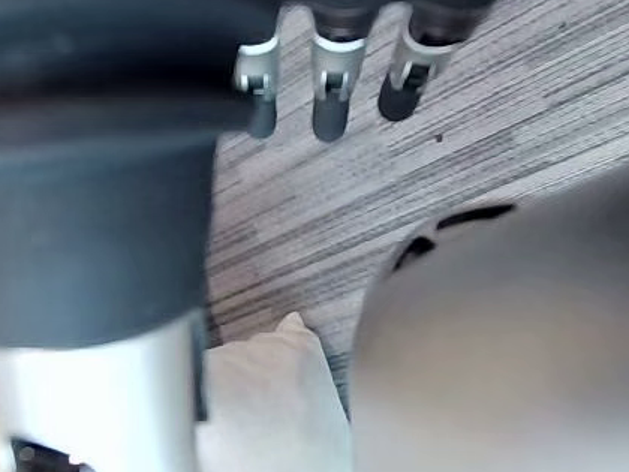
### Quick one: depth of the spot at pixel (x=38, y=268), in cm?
5.9 centimetres

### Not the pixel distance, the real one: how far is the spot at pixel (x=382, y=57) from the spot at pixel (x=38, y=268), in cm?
64.2 centimetres

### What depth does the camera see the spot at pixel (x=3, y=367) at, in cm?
6.6 centimetres

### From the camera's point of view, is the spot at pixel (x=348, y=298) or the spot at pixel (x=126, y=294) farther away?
The spot at pixel (x=348, y=298)

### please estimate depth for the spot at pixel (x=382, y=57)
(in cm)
63.5 centimetres

